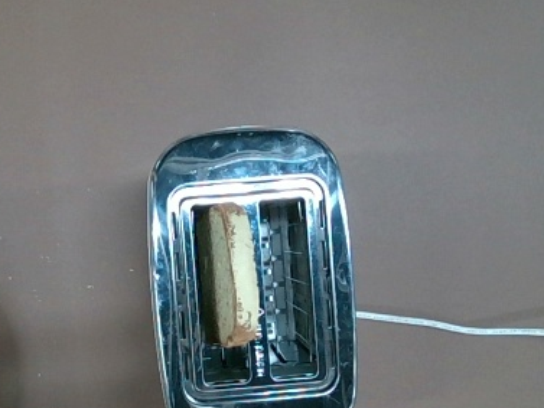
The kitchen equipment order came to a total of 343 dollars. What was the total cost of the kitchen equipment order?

343 dollars

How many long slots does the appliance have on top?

There are two long slots.

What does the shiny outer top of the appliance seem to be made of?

Polished metal

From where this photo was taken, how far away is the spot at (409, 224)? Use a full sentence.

The range from the camera to the spot at (409, 224) is 25 inches.

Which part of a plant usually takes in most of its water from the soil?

The roots

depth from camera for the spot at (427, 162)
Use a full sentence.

The camera sees the spot at (427, 162) at a depth of 25 inches.

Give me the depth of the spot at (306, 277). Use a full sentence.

The estimated depth of the spot at (306, 277) from the camera is 18 inches.

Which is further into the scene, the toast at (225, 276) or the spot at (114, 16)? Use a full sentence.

Looking at the toast at (225, 276) and the spot at (114, 16), the one further back is the spot at (114, 16).

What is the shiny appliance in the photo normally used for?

Browning slices of bread

